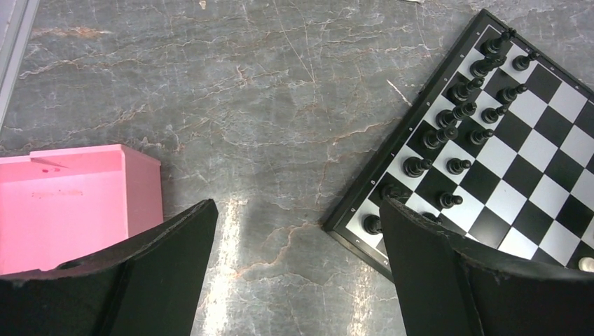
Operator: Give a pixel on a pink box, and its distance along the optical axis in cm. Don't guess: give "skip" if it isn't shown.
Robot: x=70, y=203, 26.6 centimeters
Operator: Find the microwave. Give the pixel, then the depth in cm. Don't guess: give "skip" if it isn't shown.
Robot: skip
